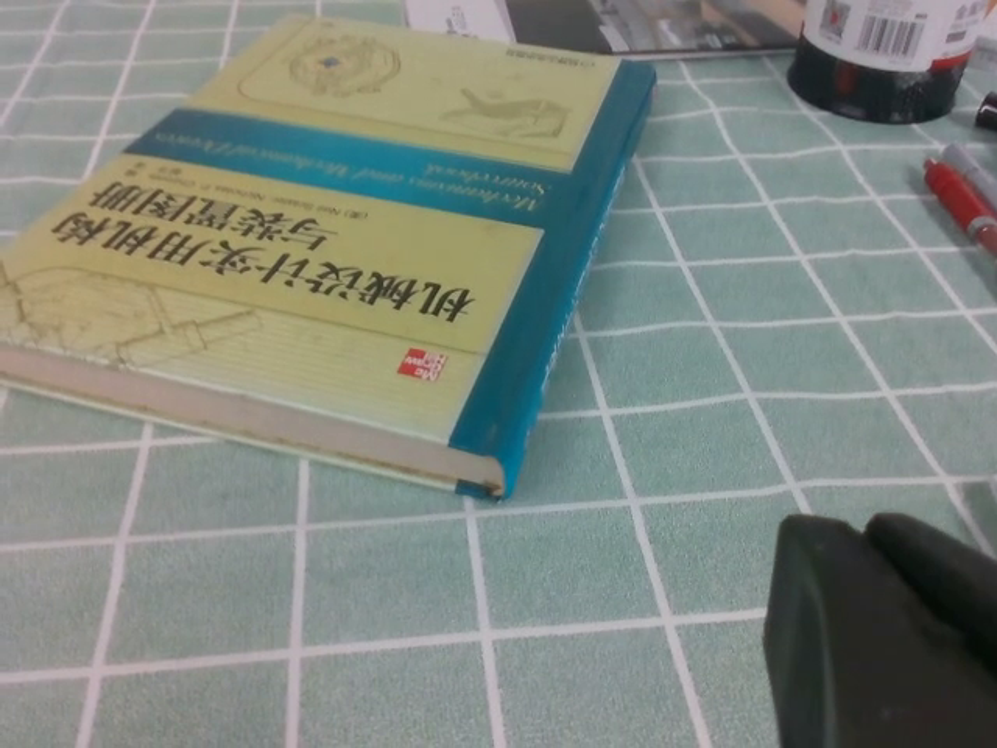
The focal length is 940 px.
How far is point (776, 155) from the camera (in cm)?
44.1
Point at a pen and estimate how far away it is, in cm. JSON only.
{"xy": [954, 190], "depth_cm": 40.3}
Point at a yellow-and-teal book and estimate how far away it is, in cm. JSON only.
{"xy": [331, 265], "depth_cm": 32.8}
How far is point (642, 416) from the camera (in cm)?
30.9
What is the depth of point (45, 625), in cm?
24.8
